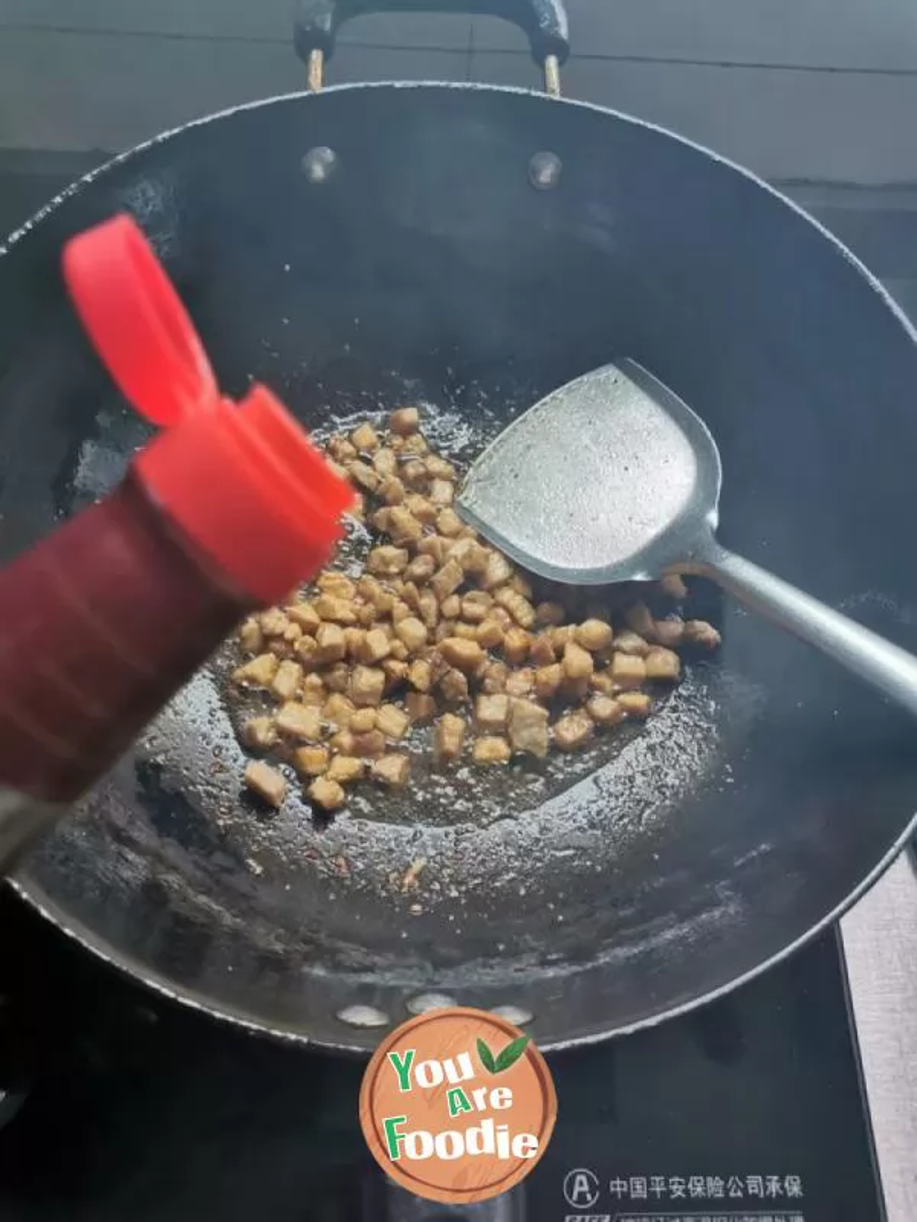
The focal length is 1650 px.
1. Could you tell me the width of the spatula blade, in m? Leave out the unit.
0.089
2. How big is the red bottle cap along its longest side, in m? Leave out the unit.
0.080
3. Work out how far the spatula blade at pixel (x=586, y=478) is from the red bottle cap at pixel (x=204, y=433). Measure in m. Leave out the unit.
0.322
